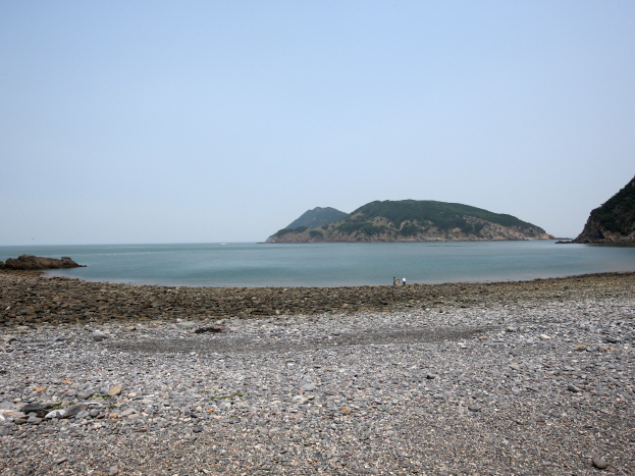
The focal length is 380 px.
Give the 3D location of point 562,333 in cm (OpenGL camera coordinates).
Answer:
(802, -317, -1270)

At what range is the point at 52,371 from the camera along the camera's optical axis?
9363 millimetres

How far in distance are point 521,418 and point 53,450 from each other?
7722mm

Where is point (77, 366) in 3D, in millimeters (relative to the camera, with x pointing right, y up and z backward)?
(-6348, -3415, -9828)

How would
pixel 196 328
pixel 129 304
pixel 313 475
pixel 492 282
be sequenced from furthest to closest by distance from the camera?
pixel 492 282 → pixel 129 304 → pixel 196 328 → pixel 313 475

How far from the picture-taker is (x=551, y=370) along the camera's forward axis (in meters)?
9.26

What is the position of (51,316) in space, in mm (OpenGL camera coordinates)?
(-11990, -3560, -16682)

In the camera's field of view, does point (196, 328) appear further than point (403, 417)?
Yes

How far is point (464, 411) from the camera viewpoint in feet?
23.5

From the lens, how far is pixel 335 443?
19.6 ft

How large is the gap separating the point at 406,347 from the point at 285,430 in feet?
20.7

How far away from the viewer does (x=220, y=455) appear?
5.59 m

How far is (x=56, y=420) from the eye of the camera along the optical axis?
653 cm

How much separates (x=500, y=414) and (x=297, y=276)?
42.7 metres

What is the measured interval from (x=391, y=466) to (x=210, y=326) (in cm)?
1114

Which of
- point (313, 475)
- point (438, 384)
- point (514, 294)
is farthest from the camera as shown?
point (514, 294)

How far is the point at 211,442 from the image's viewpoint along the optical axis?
5940 millimetres

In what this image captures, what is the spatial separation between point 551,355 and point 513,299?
42.6ft

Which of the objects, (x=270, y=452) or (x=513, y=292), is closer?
(x=270, y=452)

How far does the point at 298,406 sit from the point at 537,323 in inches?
447

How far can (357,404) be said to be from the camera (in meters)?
7.43

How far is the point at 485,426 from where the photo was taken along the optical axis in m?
6.54

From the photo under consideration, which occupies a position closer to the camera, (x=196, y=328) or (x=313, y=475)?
(x=313, y=475)
